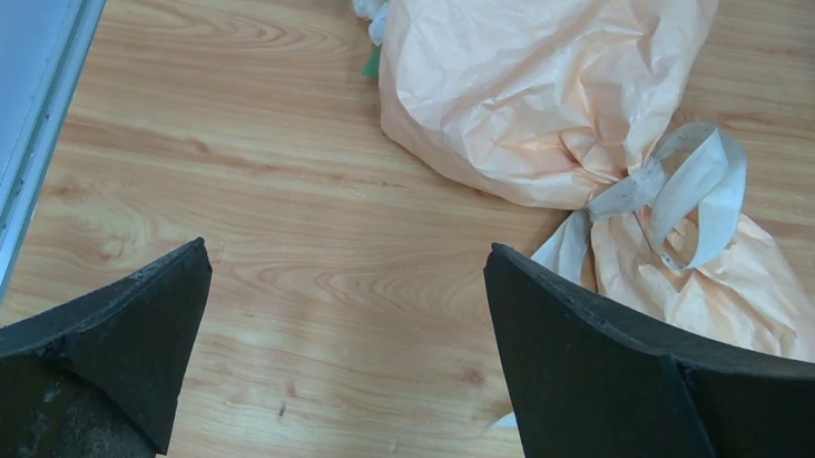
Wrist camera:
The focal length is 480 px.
Turning the image 90 degrees clockwise, in which half would the peach paper at pixel column 550, row 15 land, top or bottom?
bottom
If this photo were cut into a left photo and a right photo, which one, left or right, would the peach paper at pixel column 550, row 15 mostly be missing from?
left
